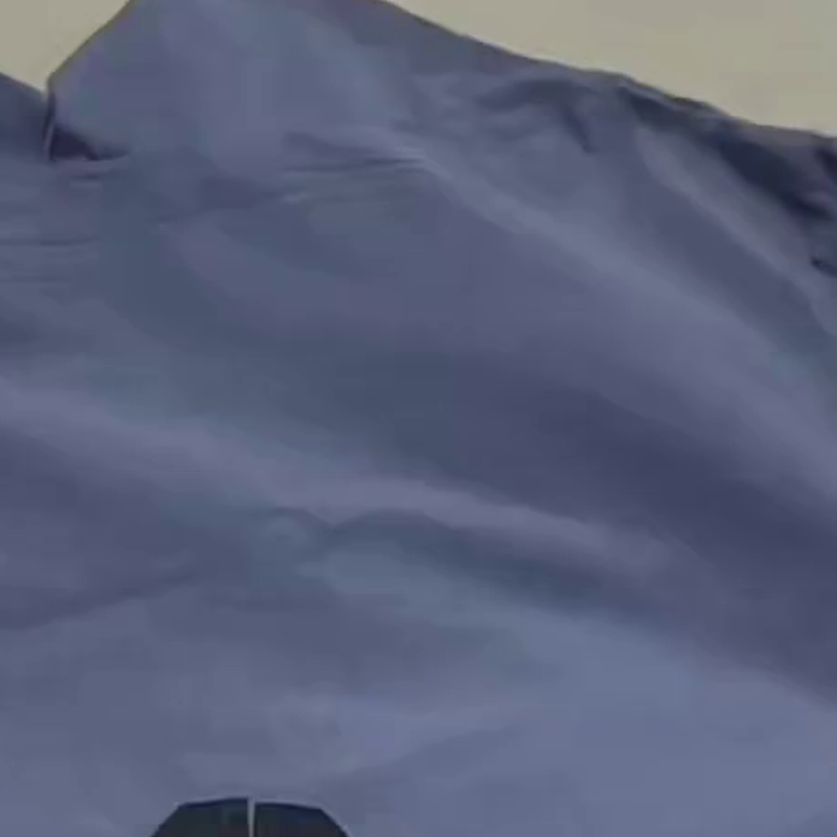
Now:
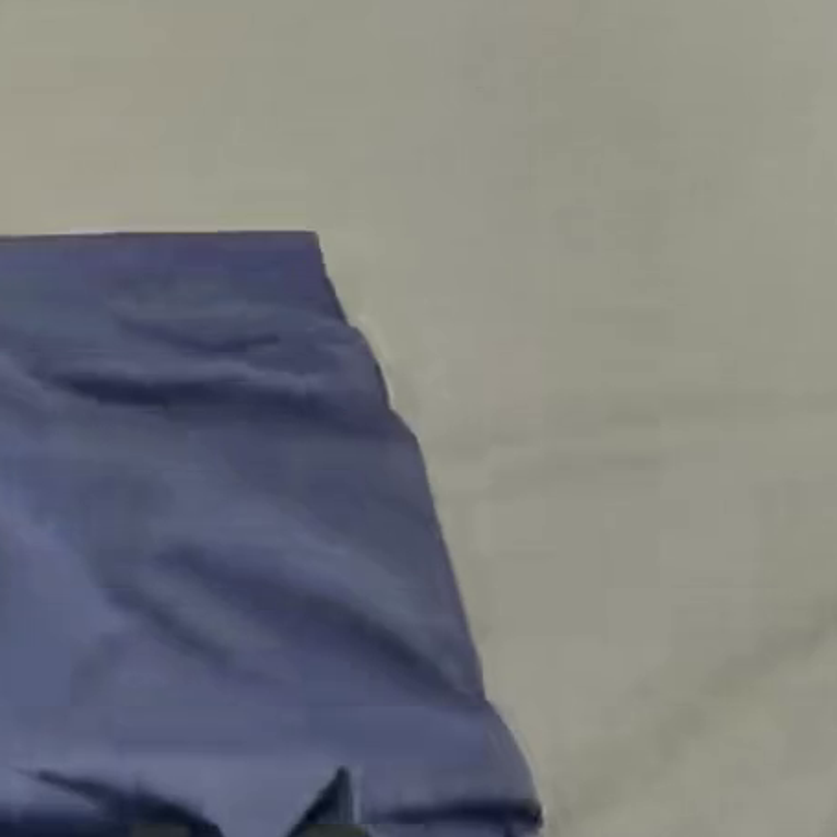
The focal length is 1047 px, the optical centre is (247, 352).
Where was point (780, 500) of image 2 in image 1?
out of view
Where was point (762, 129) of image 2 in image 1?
out of view
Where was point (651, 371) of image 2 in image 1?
out of view
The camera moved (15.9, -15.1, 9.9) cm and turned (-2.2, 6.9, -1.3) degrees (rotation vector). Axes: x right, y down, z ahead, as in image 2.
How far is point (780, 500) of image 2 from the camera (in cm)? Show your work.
In image 1: out of view, so can't triangulate
Depth ≈ 29.5 cm
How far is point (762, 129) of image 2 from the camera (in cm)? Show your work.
In image 1: out of view, so can't triangulate
Depth ≈ 48.3 cm
